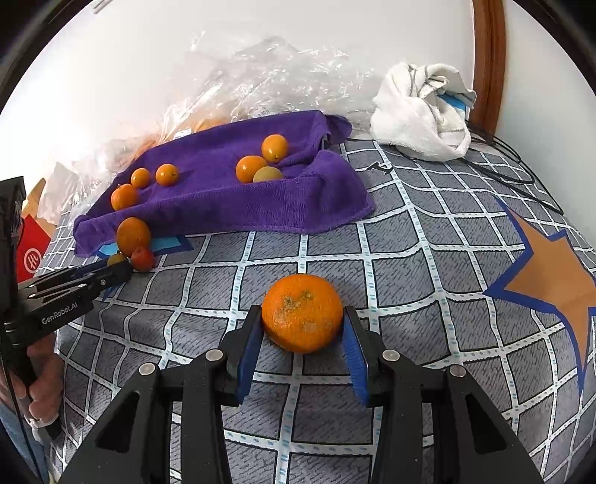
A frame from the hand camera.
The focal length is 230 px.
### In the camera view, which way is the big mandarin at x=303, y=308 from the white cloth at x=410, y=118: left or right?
Left

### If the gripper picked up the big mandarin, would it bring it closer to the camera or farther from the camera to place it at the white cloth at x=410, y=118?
Farther

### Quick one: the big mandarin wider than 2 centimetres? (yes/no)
Yes

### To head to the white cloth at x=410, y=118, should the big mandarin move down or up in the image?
Up

